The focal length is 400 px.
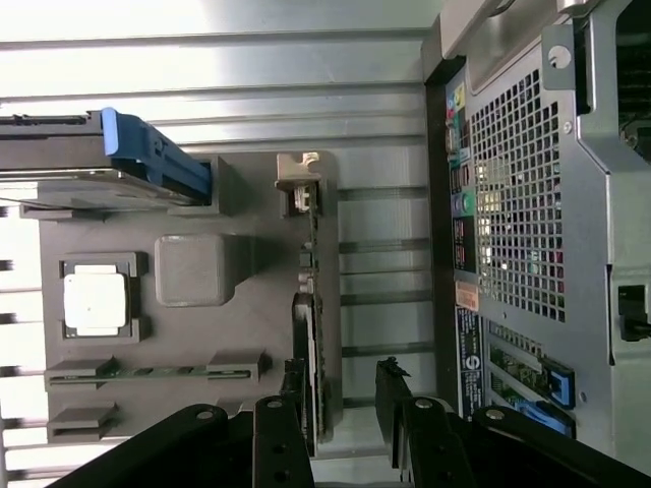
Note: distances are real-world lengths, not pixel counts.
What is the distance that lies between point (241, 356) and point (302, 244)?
0.308ft

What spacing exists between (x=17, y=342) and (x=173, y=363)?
122mm

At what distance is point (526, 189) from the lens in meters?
0.19

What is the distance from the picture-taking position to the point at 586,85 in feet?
0.51

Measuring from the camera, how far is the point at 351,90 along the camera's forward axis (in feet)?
0.99

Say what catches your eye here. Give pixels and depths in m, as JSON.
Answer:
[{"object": "silver bracket", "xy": [297, 172], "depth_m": 0.176}]

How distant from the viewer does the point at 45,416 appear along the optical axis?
0.30 meters

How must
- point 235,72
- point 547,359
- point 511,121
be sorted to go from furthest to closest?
point 235,72
point 511,121
point 547,359

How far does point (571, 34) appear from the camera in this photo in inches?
5.89

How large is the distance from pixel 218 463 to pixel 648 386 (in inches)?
5.76

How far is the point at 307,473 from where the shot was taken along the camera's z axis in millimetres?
74

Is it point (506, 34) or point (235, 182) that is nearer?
point (506, 34)

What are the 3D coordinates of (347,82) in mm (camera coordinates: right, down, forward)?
(17, -125, 301)

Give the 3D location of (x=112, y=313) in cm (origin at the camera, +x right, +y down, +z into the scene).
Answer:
(-14.8, 4.5, 27.8)

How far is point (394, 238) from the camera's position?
306 millimetres

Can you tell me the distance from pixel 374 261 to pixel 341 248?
0.090 feet

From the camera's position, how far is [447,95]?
28.1cm

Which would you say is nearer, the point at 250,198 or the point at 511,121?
the point at 511,121
